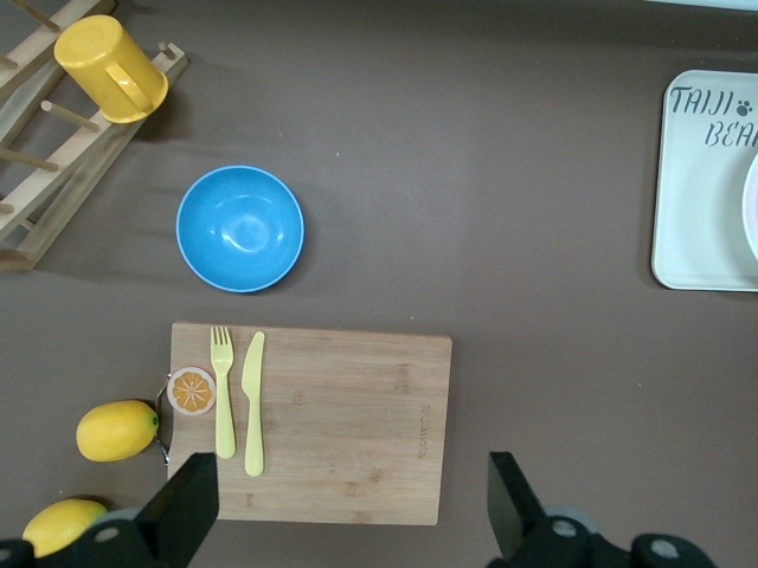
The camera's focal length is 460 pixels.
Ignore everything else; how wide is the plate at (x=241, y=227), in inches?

5.2

